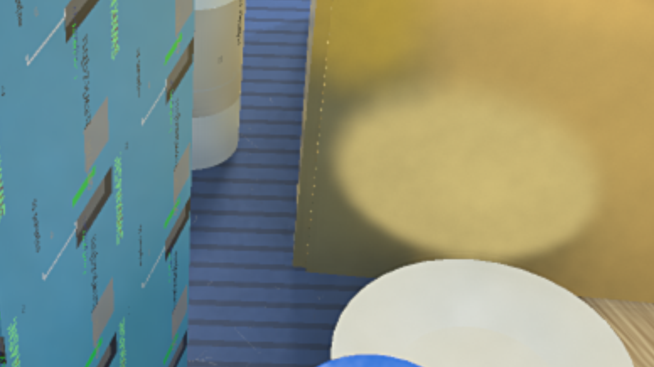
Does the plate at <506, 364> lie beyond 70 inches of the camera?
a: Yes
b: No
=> b
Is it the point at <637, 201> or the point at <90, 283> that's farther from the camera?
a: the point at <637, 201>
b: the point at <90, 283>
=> a
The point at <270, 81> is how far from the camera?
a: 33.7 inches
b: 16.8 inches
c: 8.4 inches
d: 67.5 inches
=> a
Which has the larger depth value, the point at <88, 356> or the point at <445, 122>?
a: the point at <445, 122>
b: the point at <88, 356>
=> a
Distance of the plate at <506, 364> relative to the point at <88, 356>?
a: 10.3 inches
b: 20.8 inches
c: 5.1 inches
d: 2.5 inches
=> a
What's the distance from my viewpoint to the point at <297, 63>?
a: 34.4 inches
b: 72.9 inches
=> a
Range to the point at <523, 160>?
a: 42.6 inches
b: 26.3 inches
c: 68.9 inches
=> b
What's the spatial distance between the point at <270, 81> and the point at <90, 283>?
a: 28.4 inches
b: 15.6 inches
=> b
